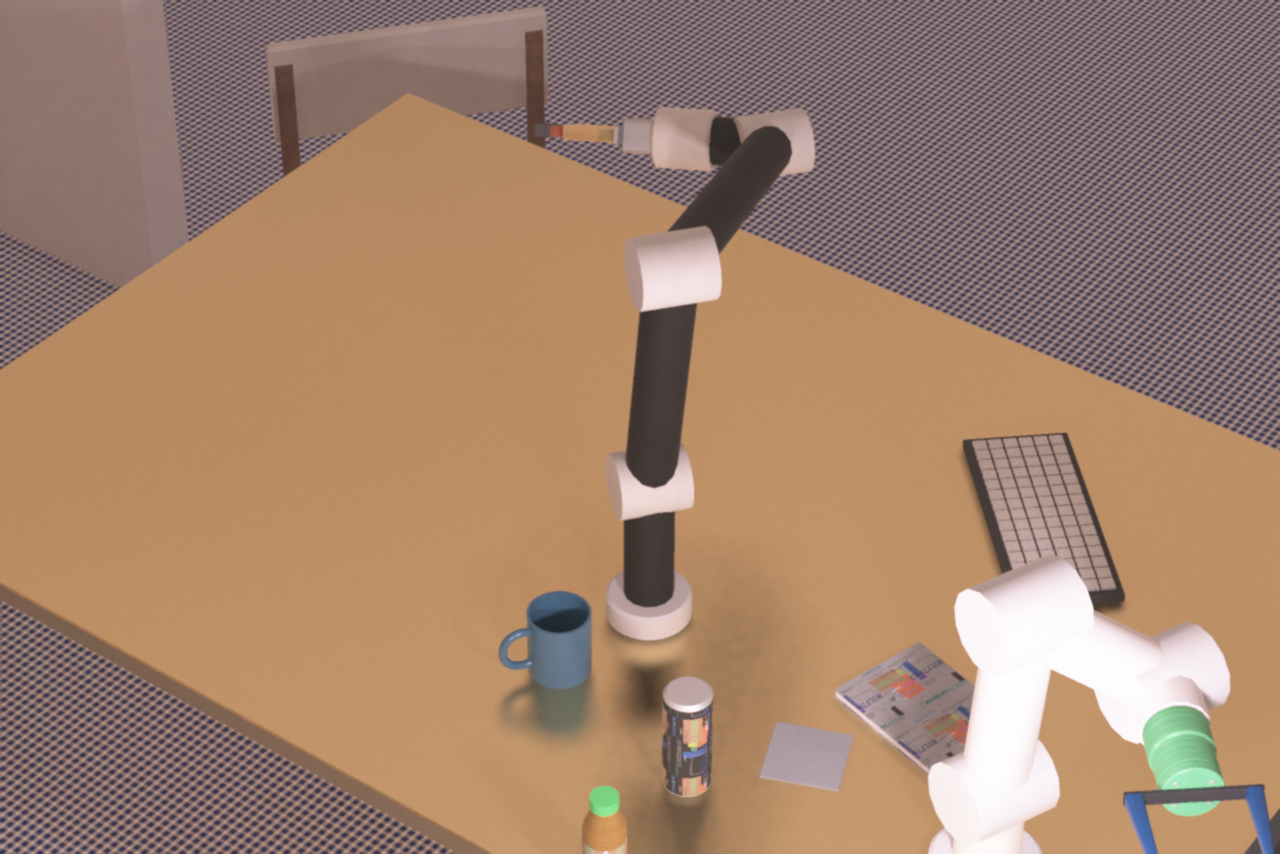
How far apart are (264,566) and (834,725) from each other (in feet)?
2.307

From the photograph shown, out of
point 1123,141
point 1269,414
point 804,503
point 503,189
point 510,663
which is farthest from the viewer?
point 1123,141

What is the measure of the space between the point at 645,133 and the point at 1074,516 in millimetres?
680

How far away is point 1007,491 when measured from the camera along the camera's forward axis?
3621mm

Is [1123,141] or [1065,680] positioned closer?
[1065,680]

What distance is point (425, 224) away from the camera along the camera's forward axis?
4085 mm

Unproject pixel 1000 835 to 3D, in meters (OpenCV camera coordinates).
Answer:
(0.365, 0.413, 3.066)

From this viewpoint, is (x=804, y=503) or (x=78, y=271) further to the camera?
(x=78, y=271)

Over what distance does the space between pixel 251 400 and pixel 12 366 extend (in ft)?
1.039

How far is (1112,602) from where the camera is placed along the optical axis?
11.445ft

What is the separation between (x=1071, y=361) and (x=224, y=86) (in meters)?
1.799

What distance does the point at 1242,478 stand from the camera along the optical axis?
3668 mm

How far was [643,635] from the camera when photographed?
3.430 m

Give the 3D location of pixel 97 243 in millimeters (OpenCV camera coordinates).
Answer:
(-966, -327, 5395)

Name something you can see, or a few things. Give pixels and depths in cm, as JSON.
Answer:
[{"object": "keyboard", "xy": [1041, 508], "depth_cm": 360.1}, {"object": "tile", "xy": [807, 756], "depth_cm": 329.1}]

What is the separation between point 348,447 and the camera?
3710 mm

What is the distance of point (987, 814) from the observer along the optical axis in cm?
301.6

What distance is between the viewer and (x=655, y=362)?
123.95 inches
